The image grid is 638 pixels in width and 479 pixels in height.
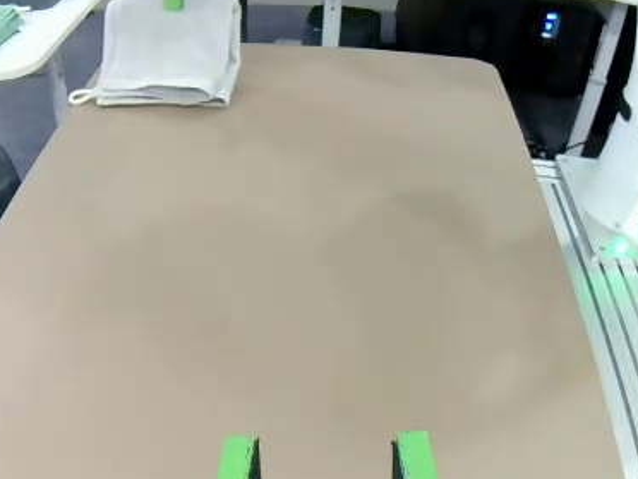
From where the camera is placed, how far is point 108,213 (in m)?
0.631

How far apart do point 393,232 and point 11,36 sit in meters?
0.827

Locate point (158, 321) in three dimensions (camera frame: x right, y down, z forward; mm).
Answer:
(-139, 70, 524)

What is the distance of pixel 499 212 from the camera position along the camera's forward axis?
65.6 cm

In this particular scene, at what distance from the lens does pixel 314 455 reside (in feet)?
1.432

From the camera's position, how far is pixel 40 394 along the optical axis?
0.462m

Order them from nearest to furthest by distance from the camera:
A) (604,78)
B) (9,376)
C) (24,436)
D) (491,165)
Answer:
(24,436) < (9,376) < (491,165) < (604,78)

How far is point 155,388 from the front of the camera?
473mm

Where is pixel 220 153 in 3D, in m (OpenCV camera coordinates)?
(-0.114, -0.100, 0.713)

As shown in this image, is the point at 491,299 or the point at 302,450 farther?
the point at 491,299

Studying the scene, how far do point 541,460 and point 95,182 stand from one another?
0.534m

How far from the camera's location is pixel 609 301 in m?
0.758

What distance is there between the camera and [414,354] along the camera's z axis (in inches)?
20.05

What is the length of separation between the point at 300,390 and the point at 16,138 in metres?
2.338

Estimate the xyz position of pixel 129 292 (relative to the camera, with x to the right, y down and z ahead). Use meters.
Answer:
(-0.172, 0.046, 0.548)

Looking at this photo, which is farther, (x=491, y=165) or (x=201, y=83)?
(x=201, y=83)

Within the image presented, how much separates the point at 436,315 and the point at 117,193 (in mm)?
362

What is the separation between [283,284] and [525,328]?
0.729ft

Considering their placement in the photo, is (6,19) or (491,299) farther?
(6,19)

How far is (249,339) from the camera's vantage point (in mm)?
515

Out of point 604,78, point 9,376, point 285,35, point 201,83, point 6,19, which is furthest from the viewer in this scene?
point 285,35

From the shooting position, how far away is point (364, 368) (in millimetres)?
497

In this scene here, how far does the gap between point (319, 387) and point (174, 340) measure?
0.130 metres
